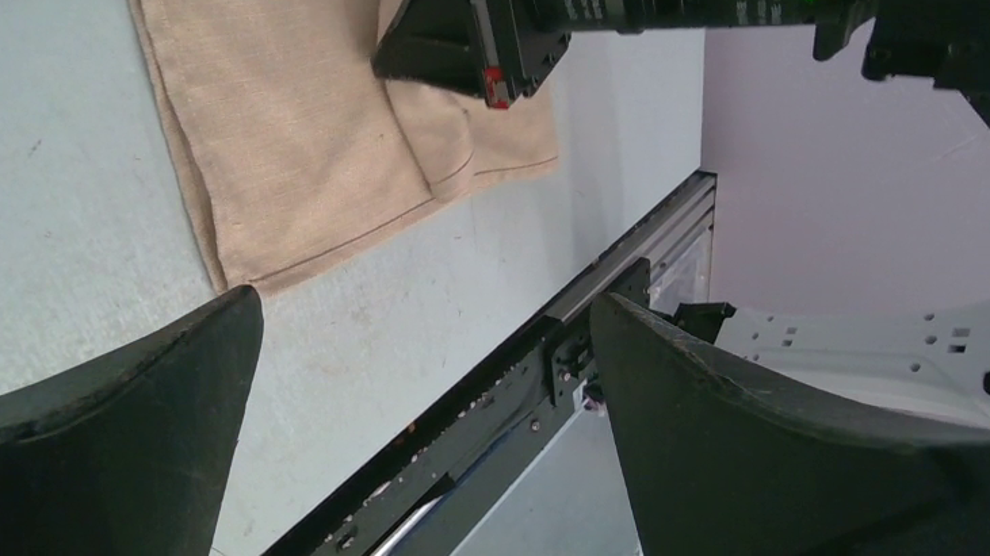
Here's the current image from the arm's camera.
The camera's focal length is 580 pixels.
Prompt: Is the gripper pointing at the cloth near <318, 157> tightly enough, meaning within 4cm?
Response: nope

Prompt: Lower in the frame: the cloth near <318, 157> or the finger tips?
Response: the finger tips

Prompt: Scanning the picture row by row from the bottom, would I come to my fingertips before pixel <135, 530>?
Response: nope

